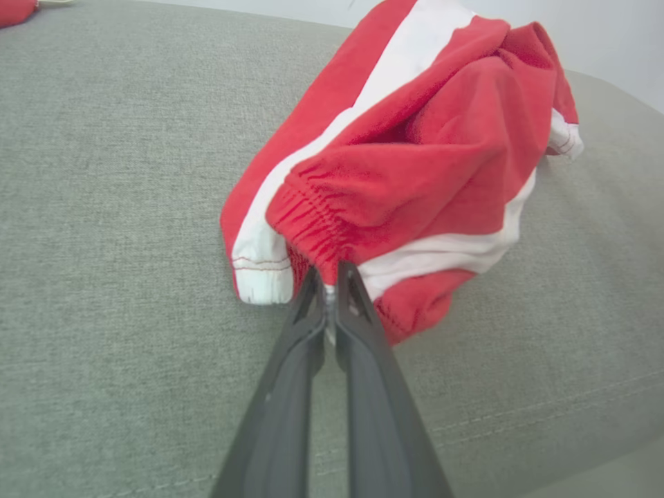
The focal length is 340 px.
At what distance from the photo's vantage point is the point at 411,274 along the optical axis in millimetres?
124

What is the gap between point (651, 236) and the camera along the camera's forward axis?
24.1 cm

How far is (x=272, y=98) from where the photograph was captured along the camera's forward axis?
232mm

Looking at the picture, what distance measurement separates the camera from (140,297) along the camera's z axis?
0.135m

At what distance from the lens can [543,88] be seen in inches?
6.88

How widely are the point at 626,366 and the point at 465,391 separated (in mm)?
104

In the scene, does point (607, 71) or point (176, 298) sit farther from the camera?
point (607, 71)

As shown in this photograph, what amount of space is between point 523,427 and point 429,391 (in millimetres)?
52

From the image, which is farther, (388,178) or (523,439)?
(523,439)

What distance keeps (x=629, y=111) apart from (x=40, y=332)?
0.641m

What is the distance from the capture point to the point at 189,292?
0.140 meters

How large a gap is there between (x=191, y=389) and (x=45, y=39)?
0.897ft

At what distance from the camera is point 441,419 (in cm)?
14.3

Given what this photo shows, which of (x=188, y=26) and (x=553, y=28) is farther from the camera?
(x=553, y=28)

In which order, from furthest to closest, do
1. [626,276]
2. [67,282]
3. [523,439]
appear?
1. [626,276]
2. [523,439]
3. [67,282]

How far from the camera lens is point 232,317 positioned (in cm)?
13.9

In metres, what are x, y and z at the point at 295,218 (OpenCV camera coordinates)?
(-0.011, -0.010, 0.108)

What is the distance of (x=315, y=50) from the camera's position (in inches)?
12.14

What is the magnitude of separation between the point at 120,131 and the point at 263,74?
11.5 cm

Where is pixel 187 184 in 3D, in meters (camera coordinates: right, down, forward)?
(-0.073, -0.033, 0.171)

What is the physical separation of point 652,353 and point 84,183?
0.316 m

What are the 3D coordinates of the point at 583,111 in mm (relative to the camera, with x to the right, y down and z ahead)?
(276, -152, 373)

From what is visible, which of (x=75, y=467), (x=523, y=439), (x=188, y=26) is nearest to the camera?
(x=75, y=467)
